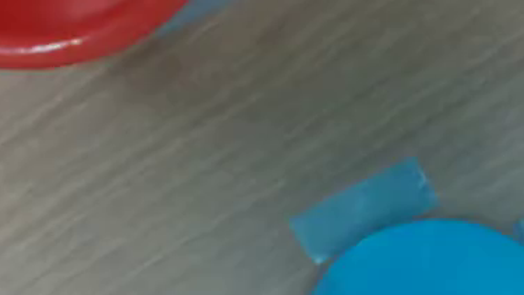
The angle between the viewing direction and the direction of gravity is 18 deg.
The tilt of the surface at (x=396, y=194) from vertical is 90 deg.
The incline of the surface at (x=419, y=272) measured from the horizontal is 83 deg.
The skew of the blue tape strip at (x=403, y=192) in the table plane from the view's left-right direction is 29 deg.
